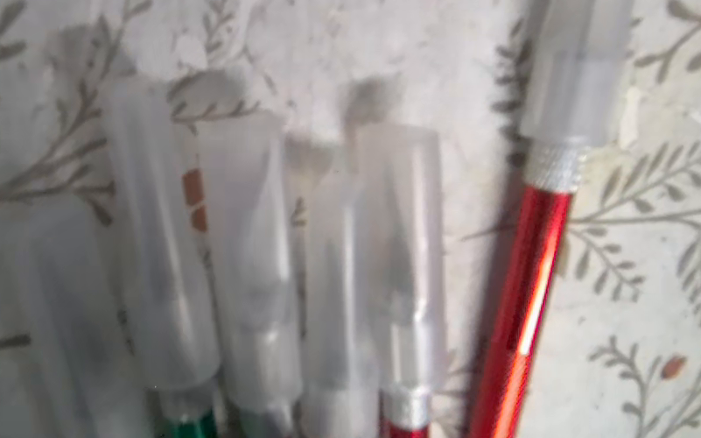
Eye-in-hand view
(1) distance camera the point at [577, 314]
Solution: 0.132 meters
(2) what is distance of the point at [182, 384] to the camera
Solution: 0.086 meters
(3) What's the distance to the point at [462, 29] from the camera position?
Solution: 0.098 meters
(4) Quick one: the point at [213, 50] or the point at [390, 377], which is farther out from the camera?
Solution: the point at [390, 377]
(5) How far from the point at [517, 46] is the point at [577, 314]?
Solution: 0.053 meters
